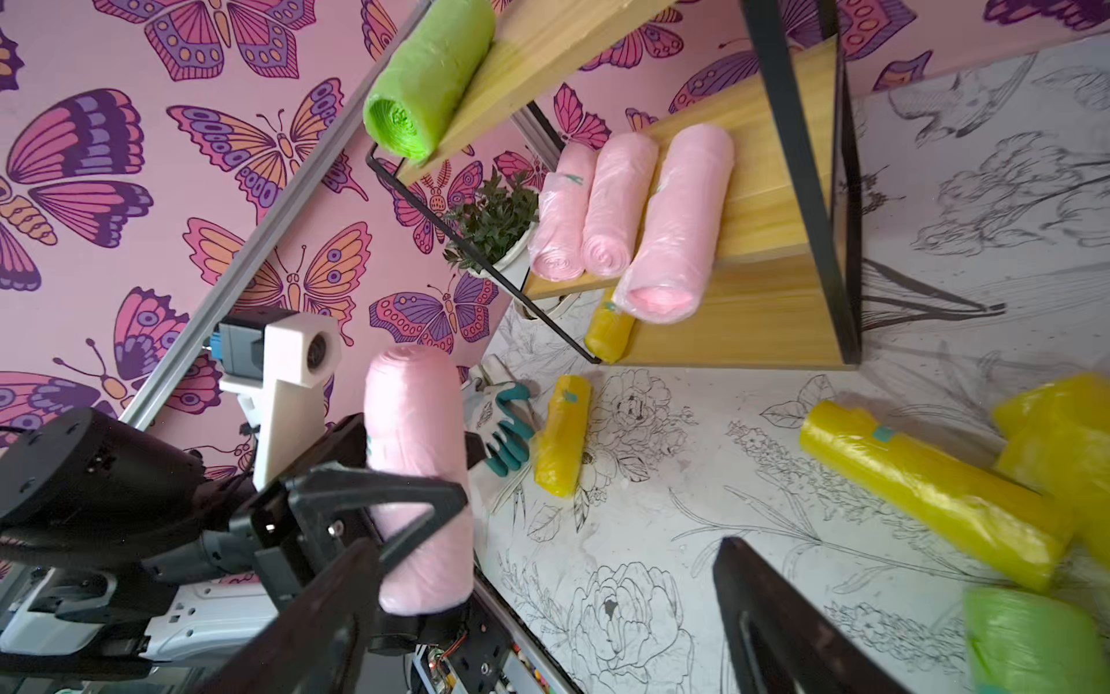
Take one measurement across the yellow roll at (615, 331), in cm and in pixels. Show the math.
Physical span ≈ 5.6 cm
Endpoints: (590, 322), (630, 337)
Span in the image = √((630 − 590)² + (337 − 322)²) = 43 px
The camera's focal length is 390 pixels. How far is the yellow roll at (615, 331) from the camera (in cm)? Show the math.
Distance = focal length × physical span ÷ span in the image = 390 × 5.6 ÷ 43 = 50.8 cm
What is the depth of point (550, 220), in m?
0.38
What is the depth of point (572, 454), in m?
0.48
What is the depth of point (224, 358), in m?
0.20
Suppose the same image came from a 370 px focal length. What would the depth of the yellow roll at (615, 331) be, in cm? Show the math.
Distance = focal length × physical span ÷ span in the image = 370 × 5.6 ÷ 43 = 48.2 cm
